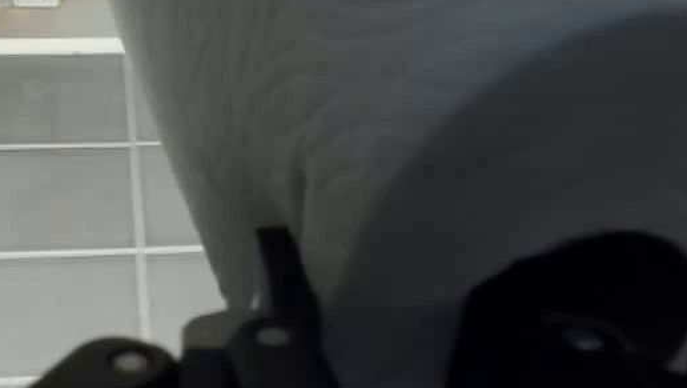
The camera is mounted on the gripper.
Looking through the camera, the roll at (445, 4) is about 137mm away.
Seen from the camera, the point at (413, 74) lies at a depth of 132mm.
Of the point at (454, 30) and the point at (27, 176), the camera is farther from the point at (27, 176).
